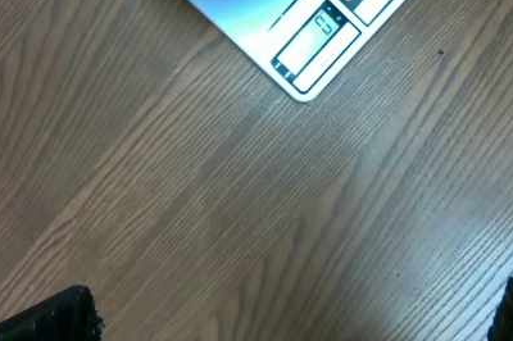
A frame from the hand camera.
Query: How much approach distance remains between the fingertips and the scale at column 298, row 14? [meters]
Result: 0.272
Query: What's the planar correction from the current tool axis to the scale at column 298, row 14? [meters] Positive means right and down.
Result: -0.003, -0.032
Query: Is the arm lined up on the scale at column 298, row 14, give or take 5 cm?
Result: Yes.
